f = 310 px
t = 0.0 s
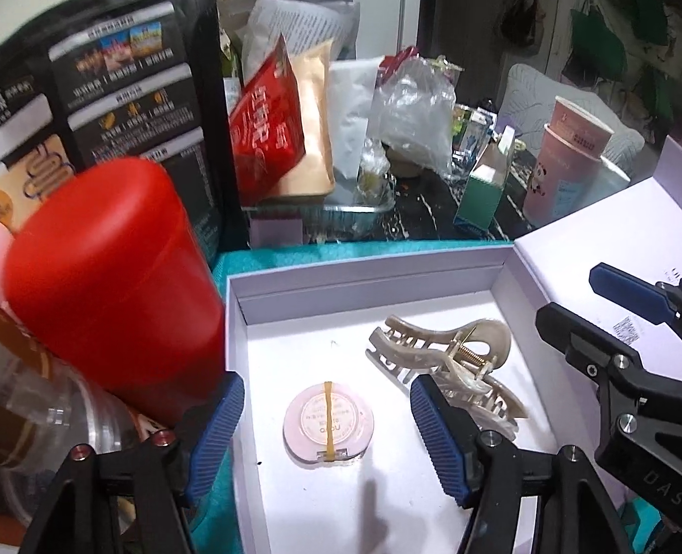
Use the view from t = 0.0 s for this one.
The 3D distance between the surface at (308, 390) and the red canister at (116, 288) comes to 5.1 inches.
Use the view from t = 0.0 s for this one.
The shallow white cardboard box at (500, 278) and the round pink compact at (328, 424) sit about 7.4 inches from each other.
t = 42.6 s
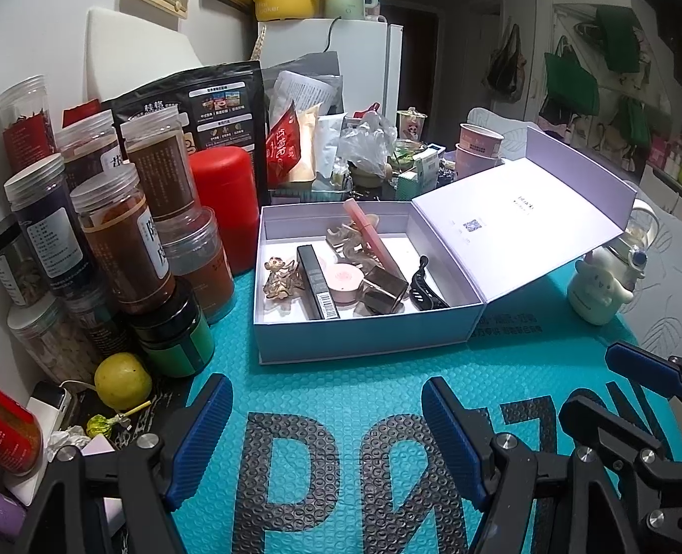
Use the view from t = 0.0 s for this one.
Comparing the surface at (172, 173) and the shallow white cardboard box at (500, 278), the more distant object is the shallow white cardboard box at (500, 278).
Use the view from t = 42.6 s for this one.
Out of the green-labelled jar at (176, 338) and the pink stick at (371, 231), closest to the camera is the green-labelled jar.
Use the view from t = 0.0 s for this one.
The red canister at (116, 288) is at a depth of 3.5 inches.
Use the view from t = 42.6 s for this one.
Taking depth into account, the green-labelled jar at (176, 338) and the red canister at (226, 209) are 6.4 inches apart.
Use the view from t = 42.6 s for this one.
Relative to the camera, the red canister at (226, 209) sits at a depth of 12.9 inches.
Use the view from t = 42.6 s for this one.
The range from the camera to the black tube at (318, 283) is 12.7 inches.
